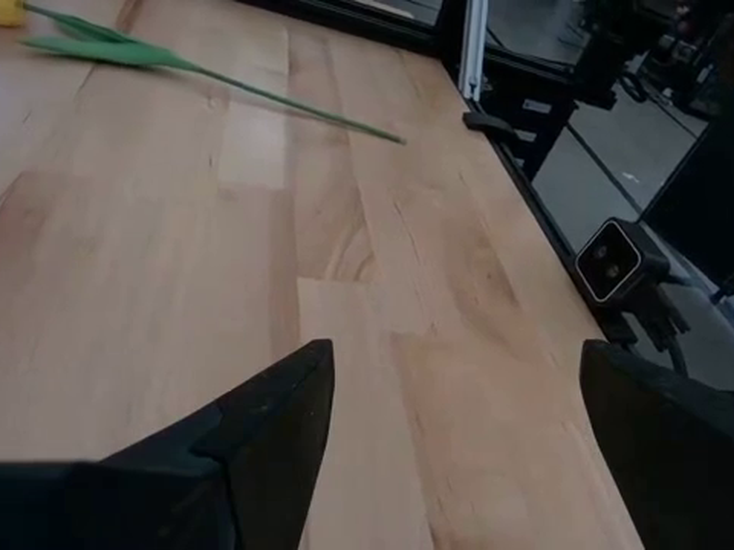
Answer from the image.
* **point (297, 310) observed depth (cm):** 25.4
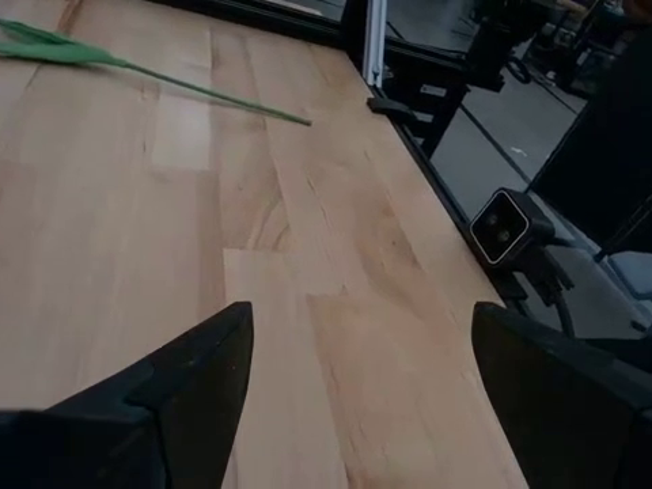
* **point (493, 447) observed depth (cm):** 22.2
